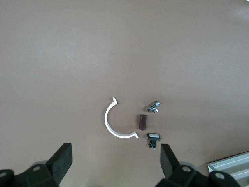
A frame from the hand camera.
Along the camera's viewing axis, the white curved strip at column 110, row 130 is 62.7 centimeters out.
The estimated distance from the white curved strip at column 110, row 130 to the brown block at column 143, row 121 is 13.9 centimeters.
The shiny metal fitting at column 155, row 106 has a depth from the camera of 62.2 centimeters.
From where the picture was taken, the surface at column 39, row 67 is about 59.9 centimeters away.
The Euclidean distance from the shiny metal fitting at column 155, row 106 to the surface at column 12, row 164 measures 67.0 centimeters.
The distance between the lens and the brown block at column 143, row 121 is 62.3 centimeters.
